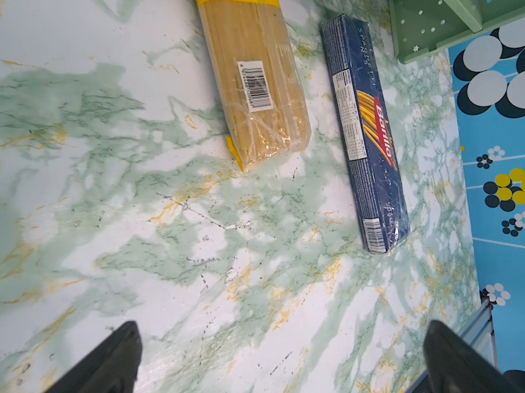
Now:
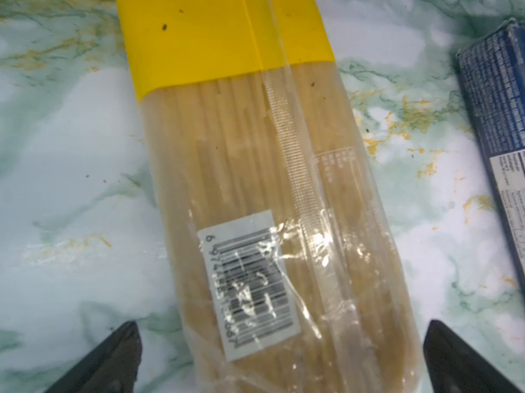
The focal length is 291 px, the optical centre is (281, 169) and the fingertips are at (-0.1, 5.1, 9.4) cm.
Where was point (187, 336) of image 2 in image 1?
[229, 106]
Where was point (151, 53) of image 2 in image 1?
out of view
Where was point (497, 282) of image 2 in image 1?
[332, 132]
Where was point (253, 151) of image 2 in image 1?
[253, 36]
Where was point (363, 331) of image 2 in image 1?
[293, 114]
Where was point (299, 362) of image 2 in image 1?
[273, 118]
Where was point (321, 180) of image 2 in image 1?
[279, 54]
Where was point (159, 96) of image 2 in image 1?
[217, 1]
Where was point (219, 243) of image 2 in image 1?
[244, 68]
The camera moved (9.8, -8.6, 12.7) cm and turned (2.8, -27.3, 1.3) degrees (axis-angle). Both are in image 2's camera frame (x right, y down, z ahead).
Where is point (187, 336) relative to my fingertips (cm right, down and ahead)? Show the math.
Same point in image 1: (229, 106)
Lens distortion: small, but non-square pixels can throw off triangulation
Estimated depth ≈ 9.5 cm
Right of the camera ≈ -3.1 cm
Down from the camera ≈ 5.1 cm
From the fingertips = (right, down, depth) − fingertips = (-3.1, 5.1, 9.5) − (-0.1, 5.1, 9.4) = (-3.0, 0.0, 0.1) cm
Between the fingers? maybe
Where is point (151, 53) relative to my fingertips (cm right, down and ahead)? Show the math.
Same point in image 1: out of view, so can't triangulate
Estimated depth ≈ 9.9 cm
Right of the camera ≈ -4.5 cm
Down from the camera ≈ -3.7 cm
From the fingertips = (right, down, depth) − fingertips = (-4.5, -3.7, 9.9) − (-0.1, 5.1, 9.4) = (-4.4, -8.8, 0.5) cm
Between the fingers? no
